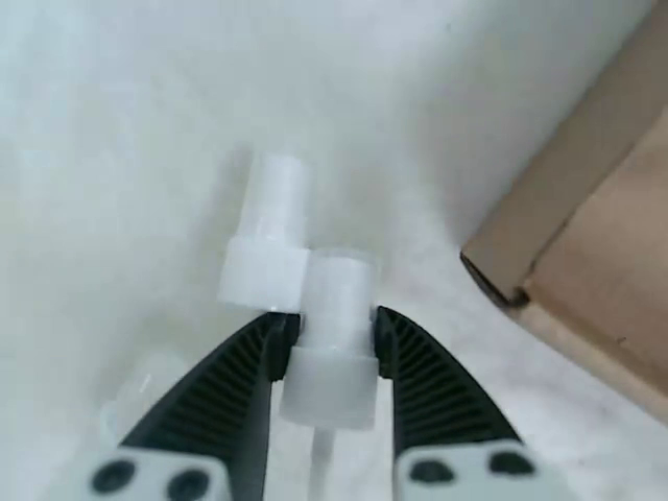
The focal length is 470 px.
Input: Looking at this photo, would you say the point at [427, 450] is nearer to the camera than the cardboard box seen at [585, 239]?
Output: yes
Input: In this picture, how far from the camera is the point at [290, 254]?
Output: 137 millimeters
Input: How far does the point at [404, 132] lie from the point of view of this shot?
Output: 150 millimeters
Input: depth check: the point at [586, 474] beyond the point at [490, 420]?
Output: yes
